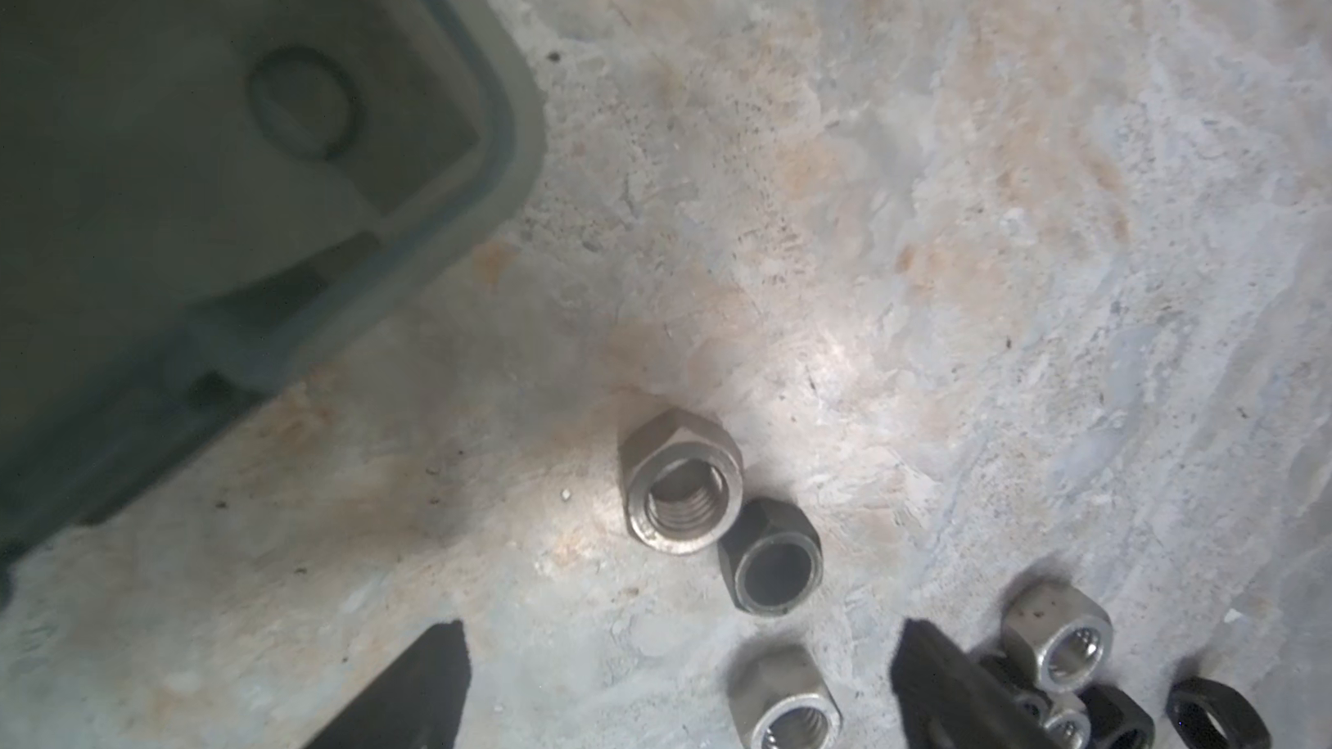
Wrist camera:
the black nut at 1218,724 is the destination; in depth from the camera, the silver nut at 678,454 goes farther
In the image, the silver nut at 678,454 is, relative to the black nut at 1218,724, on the left.
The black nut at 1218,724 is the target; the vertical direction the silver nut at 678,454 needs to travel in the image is down.
